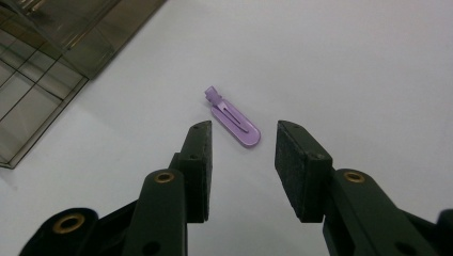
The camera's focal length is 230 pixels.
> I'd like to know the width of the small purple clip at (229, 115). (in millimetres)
approximately 15 millimetres
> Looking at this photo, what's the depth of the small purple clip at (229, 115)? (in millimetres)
approximately 171 millimetres
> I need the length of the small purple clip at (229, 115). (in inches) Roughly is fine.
approximately 2 inches
